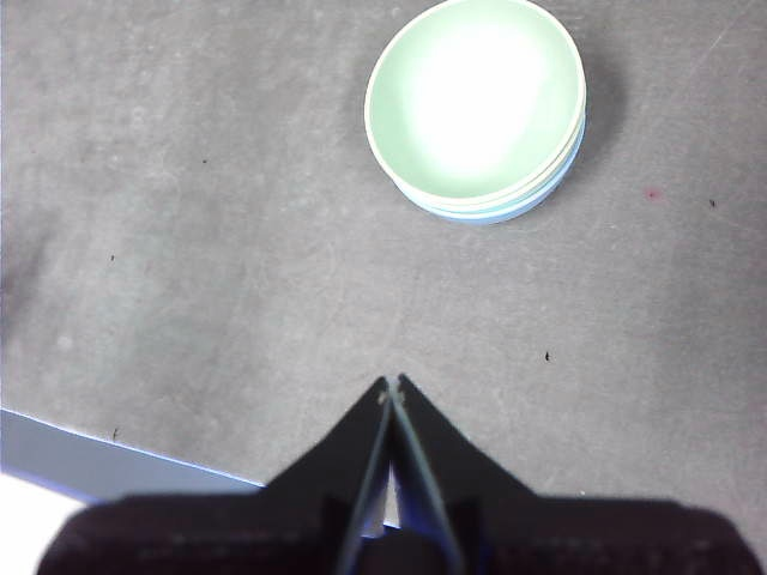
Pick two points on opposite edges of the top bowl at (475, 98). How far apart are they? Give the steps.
Actual size ≈ 13.6 cm
Edges: (366, 104), (584, 104)
Size in the image = 584 − 366 = 218 px
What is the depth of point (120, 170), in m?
0.53
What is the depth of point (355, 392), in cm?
40.1
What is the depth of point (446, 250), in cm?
41.0
